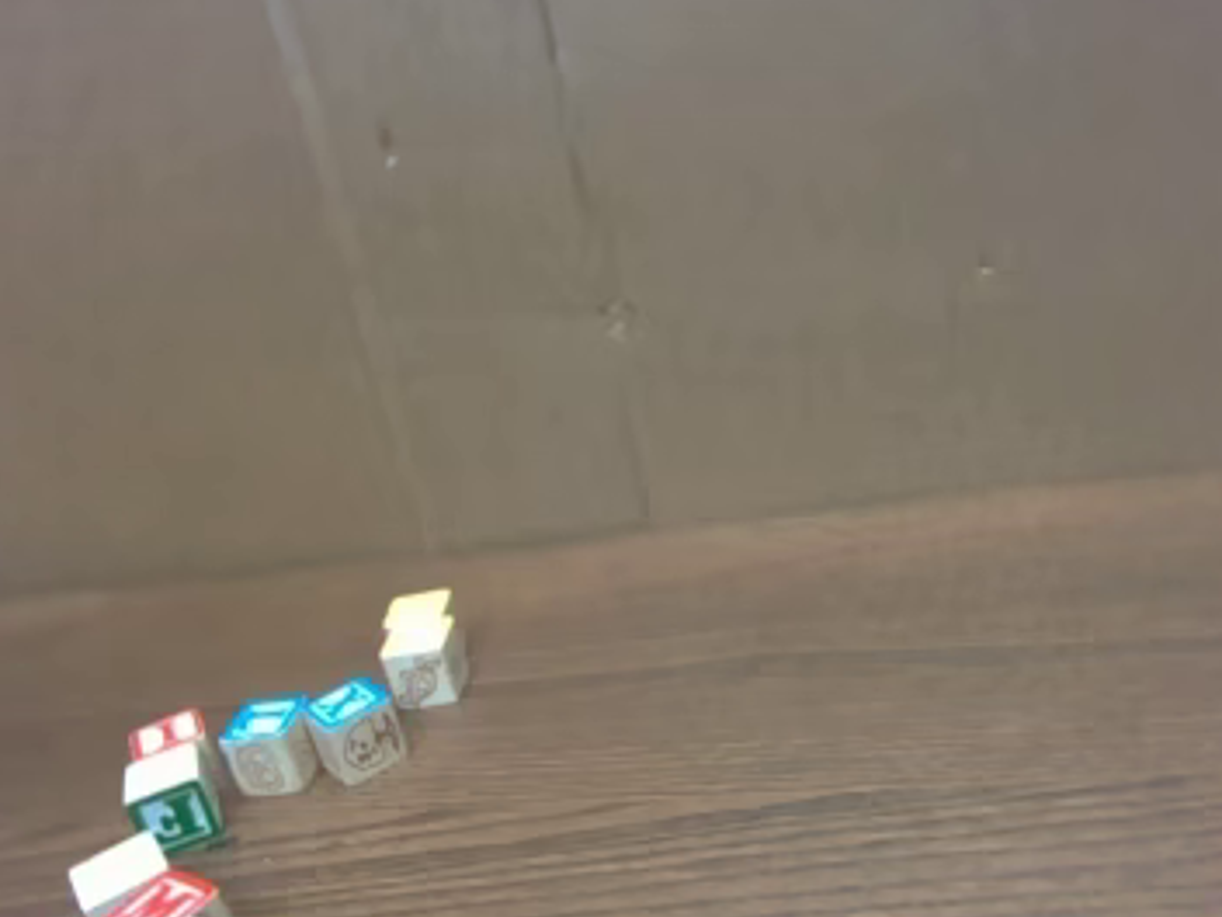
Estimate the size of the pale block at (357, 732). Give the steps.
Actual size ≈ 3.9 cm
Opposite edges: (334, 688), (377, 768)
Size in the image = √((377 − 334)² + (768 − 688)²) = 91 px
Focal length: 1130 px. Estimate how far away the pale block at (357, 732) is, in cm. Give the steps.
Distance from the camera = focal length × actual size / size in the image = 1130 × 3.9 / 91 = 48.4 cm
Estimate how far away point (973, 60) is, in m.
0.51
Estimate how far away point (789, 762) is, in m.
0.43
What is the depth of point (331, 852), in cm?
43.5
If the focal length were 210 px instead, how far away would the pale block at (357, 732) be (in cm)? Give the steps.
Distance from the camera = focal length × actual size / size in the image = 210 × 3.9 / 91 = 9.0 cm
